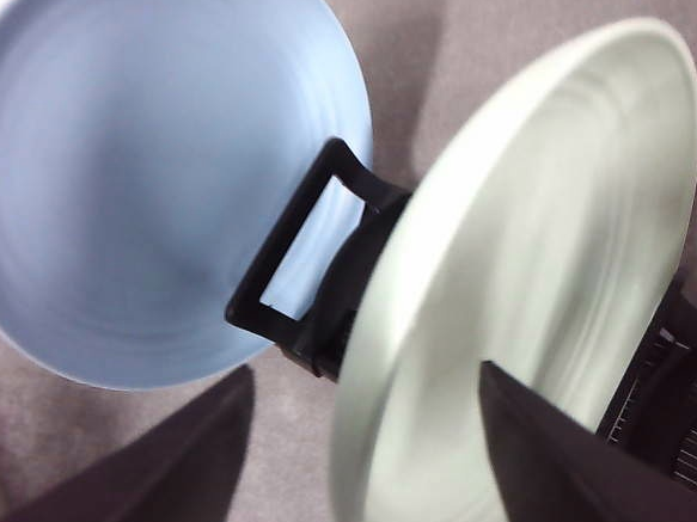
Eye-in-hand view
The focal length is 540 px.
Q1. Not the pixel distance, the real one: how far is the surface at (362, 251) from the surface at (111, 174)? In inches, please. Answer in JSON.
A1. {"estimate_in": 5.3}

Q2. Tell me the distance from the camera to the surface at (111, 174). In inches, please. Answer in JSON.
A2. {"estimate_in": 9.3}

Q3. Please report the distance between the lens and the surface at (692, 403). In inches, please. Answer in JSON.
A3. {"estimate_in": 9.5}

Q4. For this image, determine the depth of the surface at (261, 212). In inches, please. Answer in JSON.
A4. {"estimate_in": 11.4}

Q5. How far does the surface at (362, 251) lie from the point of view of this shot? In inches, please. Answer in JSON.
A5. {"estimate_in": 12.0}

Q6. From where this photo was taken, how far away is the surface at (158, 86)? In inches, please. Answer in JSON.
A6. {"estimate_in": 9.3}

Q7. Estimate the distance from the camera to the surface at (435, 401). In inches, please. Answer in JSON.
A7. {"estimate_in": 6.0}

